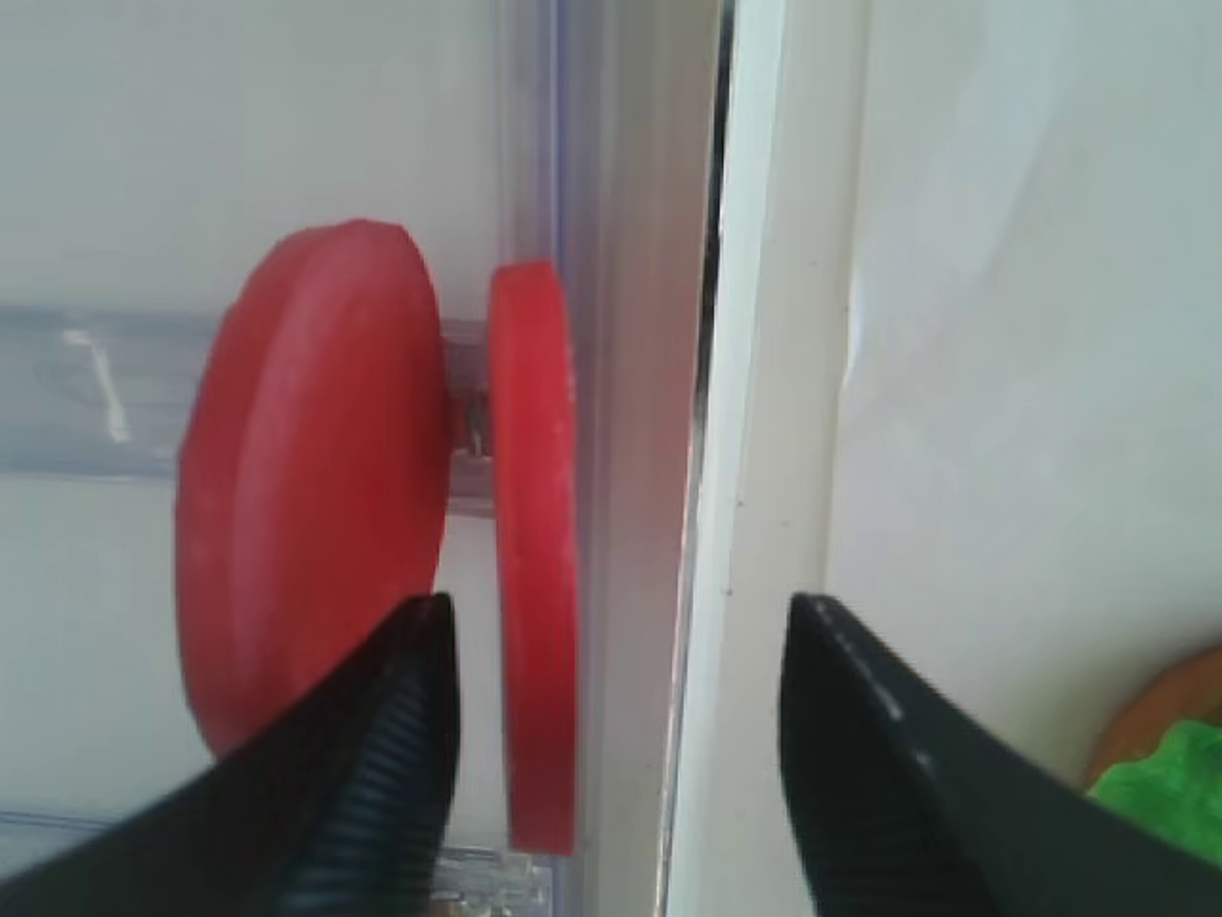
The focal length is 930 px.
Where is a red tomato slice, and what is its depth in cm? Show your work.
Location: (527, 329)
Edges: (529, 264), (539, 850)
Apparent size = sqrt((539 - 529)**2 + (850 - 264)**2) = 586 px
Physical size ~ 7.2 cm
Distance = focal length * physical size / apparent size = 930 * 7.2 / 586 = 11.4 cm
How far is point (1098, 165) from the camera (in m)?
0.15
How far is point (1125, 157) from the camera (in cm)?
15.4
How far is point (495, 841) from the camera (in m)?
0.22
